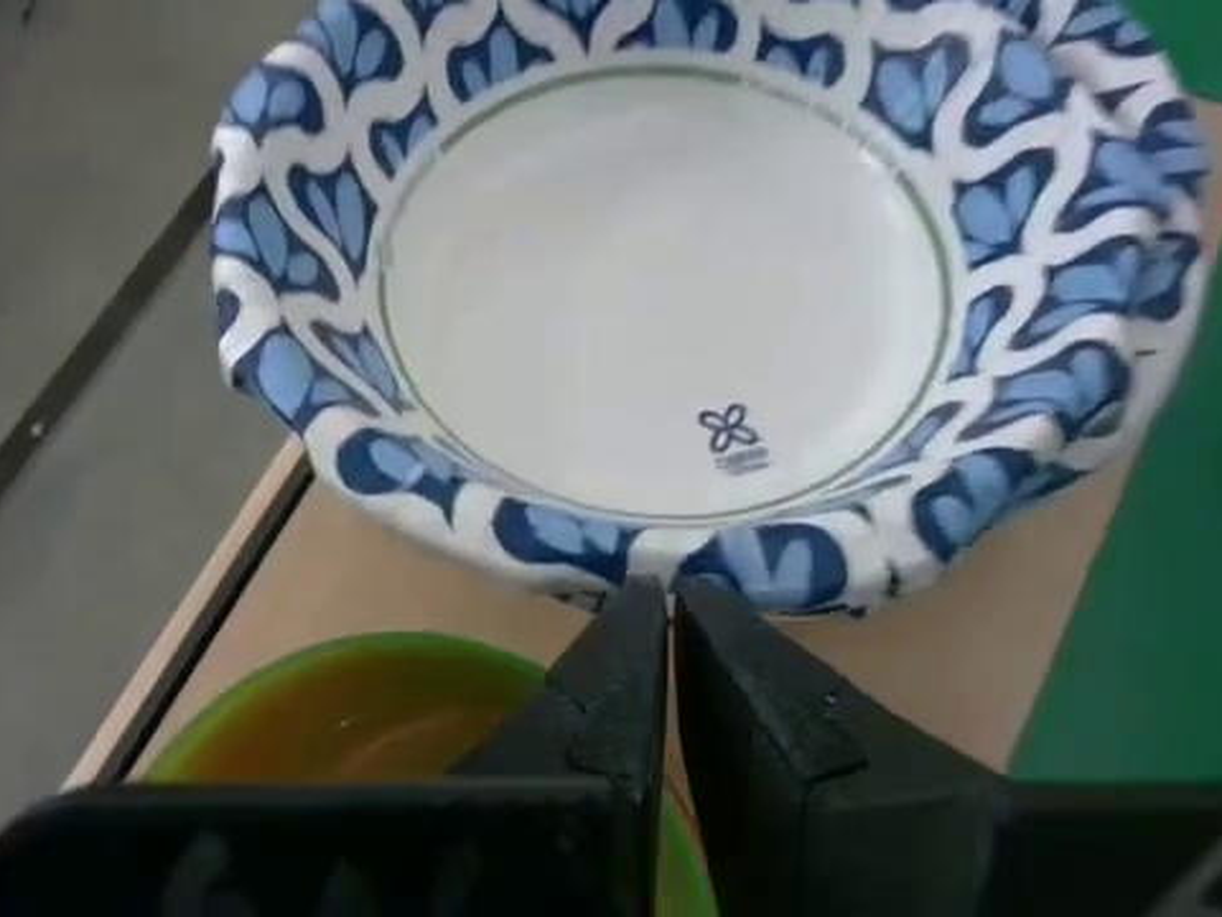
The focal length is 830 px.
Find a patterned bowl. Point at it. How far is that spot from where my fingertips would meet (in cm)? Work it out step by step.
Where the fingertips would meet: at (669, 611), depth ~ 11.0 cm
Patterned bowl: at (663, 255), depth ~ 20.1 cm
Ahead = object depth - fingertip depth = 20.1 - 11.0 = 9.1 cm
Right of the fingertips ~ 0.7 cm
Down from the fingertips ~ -7.1 cm
Straight-line distance = sqrt(ahead**2 + right**2 + down**2) = sqrt(9.1**2 + 0.7**2 + (-7.1)**2) = 11.6 cm
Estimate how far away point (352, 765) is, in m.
0.195
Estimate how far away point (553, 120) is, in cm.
20.5
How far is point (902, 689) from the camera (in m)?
0.209
